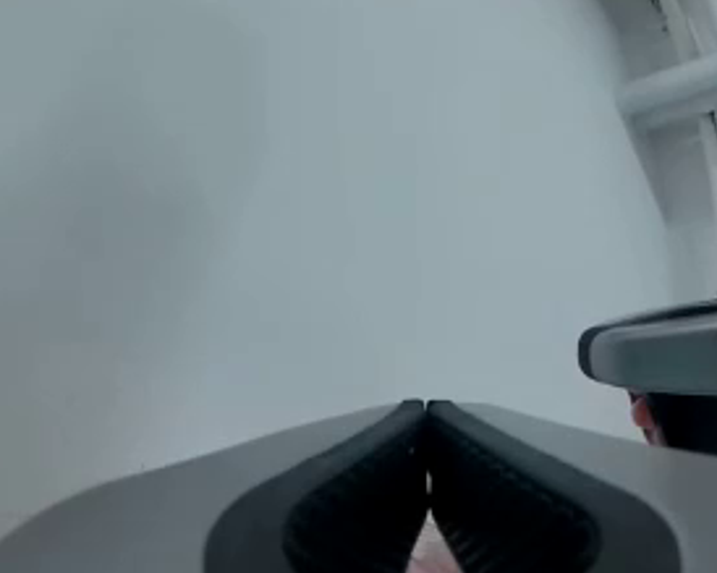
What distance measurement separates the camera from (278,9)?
1.477 ft

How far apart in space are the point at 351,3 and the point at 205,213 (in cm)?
39.9

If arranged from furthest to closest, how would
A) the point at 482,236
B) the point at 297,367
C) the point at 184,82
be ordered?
the point at 482,236 → the point at 297,367 → the point at 184,82

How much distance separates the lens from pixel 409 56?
0.582 m

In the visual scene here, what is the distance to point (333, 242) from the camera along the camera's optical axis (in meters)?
0.507

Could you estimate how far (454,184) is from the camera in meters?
0.638

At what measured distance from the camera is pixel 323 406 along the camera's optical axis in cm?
49.7

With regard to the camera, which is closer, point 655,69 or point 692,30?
point 692,30

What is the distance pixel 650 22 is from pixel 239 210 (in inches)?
72.94

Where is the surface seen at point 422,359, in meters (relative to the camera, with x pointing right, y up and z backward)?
(0.094, -0.111, -0.592)

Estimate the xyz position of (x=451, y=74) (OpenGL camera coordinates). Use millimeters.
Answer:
(165, 388, -640)

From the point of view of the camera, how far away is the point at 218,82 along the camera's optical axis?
0.416m

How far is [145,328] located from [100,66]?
0.271 m

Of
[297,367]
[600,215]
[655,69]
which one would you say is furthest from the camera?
[655,69]

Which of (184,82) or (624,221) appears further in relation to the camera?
(624,221)

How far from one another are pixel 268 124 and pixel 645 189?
4.754ft

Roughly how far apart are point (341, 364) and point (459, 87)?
0.527 metres

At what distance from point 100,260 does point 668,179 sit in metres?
2.000

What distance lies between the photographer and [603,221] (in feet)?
3.235

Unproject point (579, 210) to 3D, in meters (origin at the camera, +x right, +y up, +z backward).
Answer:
(0.567, 0.182, -0.903)

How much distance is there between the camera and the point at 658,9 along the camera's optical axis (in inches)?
43.97

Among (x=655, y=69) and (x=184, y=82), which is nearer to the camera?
(x=184, y=82)

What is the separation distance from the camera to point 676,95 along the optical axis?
3.470ft
